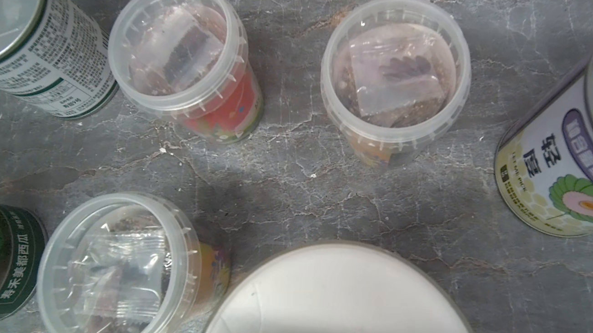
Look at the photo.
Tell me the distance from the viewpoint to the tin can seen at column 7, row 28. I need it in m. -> About 0.177 m.
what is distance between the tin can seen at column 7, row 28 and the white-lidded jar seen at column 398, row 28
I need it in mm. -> About 224 mm.
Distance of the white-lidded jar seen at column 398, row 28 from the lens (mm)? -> About 149 mm.
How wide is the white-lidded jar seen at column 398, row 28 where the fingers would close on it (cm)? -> About 7.0 cm.
